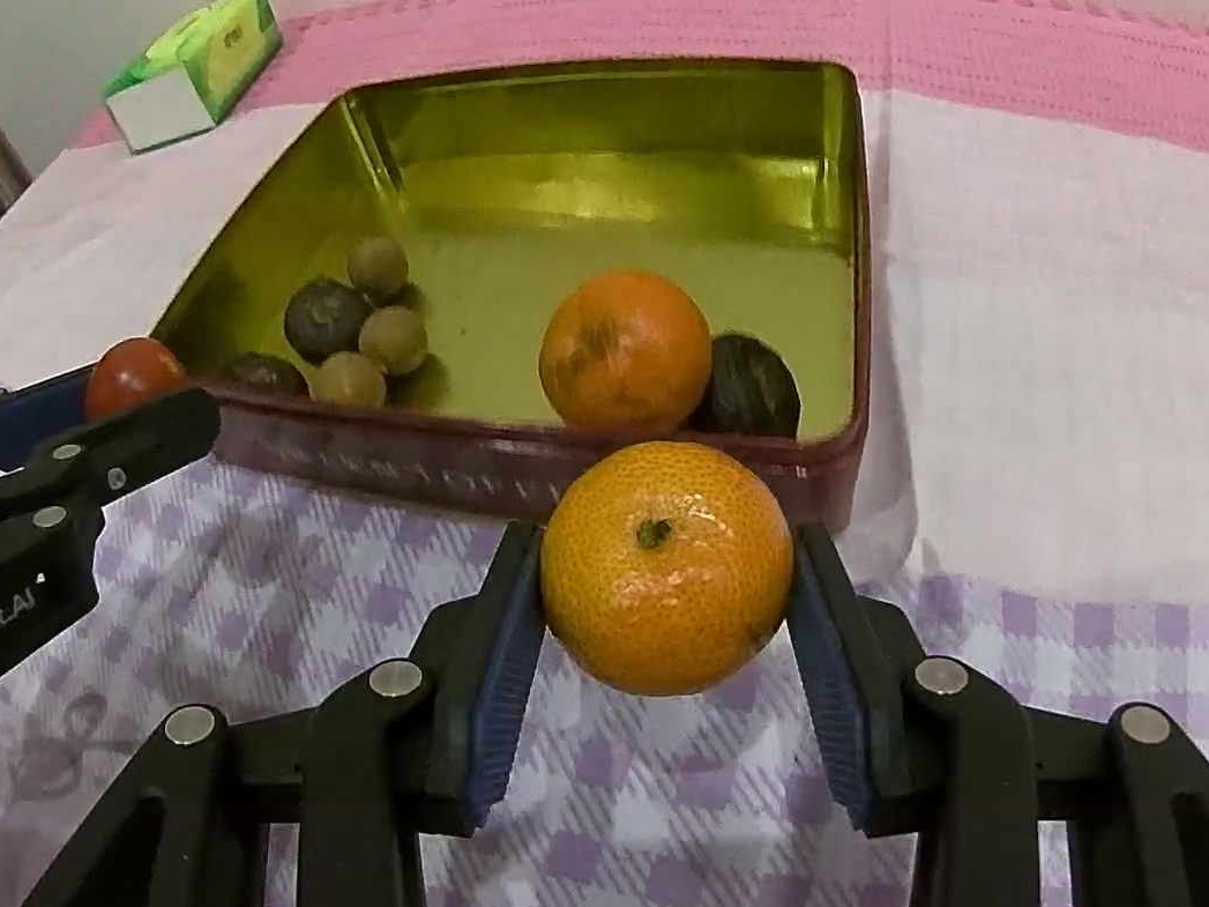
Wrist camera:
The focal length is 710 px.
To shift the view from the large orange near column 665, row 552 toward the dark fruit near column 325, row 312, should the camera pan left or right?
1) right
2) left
2)
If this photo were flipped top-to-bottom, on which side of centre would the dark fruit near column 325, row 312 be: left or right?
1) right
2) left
2)
